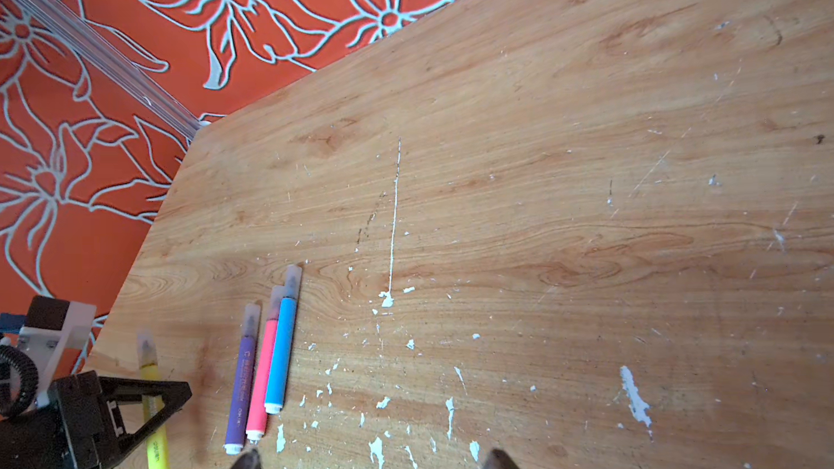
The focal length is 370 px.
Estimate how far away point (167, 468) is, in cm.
34.5
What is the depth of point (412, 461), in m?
0.244
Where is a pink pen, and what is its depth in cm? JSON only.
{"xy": [257, 418], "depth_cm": 32.0}
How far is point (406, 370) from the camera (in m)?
0.275
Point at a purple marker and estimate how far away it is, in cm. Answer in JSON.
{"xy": [249, 330], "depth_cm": 38.5}
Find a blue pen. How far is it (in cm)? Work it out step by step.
Location: (286, 319)
Opposite edges: (272, 414), (296, 265)
Size in pixels = sqrt((296 - 272)^2 + (414 - 265)^2) = 151 px
Actual size: about 13.6 cm
Distance from the camera = focal length * actual size / size in pixels = 370 * 13.6 / 151 = 33.3 cm
